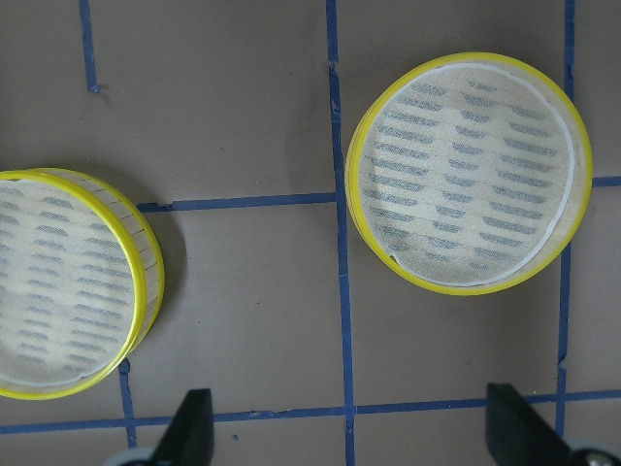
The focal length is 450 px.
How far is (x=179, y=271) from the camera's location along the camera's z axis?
48.3 centimetres

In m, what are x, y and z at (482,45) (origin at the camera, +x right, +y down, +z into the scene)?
(0.173, -0.191, 0.458)

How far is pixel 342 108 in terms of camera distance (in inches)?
18.26

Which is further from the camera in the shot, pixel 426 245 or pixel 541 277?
pixel 541 277

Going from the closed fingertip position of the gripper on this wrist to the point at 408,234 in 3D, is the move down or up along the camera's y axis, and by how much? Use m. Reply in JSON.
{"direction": "up", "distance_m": 0.056}

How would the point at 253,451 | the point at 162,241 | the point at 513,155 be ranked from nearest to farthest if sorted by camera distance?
the point at 513,155, the point at 162,241, the point at 253,451

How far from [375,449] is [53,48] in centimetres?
54.9

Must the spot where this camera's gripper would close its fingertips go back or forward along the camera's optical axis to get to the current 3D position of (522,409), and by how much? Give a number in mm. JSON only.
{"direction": "back", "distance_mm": 34}

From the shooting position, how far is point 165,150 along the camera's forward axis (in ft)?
1.525

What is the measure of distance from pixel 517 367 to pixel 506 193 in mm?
199

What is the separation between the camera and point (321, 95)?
1.512 ft

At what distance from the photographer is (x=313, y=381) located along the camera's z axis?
50.3 centimetres

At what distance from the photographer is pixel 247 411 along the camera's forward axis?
50.8 cm

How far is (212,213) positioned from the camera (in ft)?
1.557

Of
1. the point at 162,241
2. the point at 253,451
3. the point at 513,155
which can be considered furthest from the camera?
the point at 253,451

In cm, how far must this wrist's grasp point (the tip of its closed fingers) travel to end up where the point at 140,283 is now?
31.4

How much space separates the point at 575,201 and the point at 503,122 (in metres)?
0.103

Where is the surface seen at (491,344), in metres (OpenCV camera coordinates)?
(0.198, 0.123, 0.500)

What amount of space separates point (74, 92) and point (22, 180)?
0.331 ft

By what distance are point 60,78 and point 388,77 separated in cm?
33.2

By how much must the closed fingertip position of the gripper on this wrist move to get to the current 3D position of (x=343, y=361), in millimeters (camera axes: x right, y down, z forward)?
(23, 85, 340)

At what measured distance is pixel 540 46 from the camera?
457mm

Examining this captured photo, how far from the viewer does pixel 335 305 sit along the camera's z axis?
1.613 ft

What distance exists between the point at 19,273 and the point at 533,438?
48.9 cm

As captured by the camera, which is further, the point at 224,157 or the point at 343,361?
the point at 343,361

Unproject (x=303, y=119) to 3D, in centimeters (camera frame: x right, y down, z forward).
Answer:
(-1.0, -11.6, 46.4)
